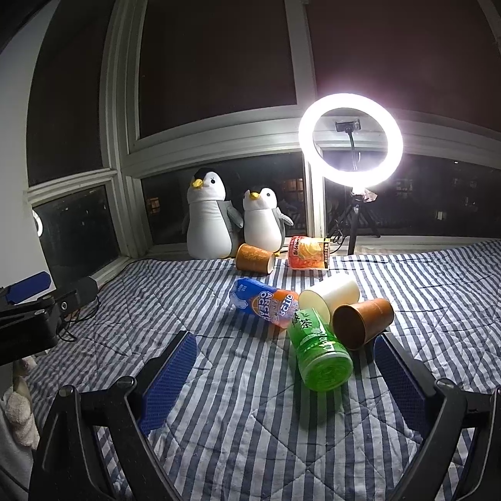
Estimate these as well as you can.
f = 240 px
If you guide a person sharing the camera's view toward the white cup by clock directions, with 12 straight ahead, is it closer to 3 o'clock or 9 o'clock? 3 o'clock
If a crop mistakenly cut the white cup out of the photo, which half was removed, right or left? right
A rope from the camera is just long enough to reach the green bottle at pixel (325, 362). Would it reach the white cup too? no
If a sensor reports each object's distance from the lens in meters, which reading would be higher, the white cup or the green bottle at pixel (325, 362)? the white cup
